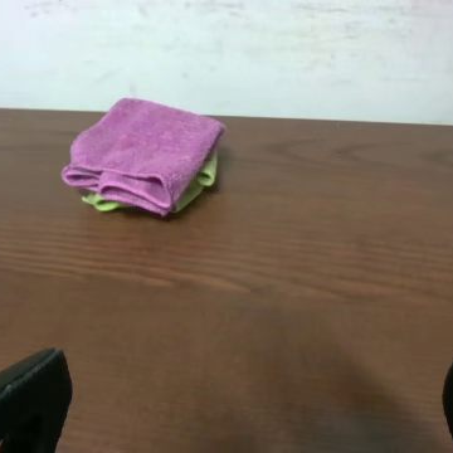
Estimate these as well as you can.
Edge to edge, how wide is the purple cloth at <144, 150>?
Somewhere near 0.128 meters.
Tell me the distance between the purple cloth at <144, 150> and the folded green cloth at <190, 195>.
It comes to 0.063 meters.
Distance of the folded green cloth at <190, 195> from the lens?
It's 0.410 meters away.
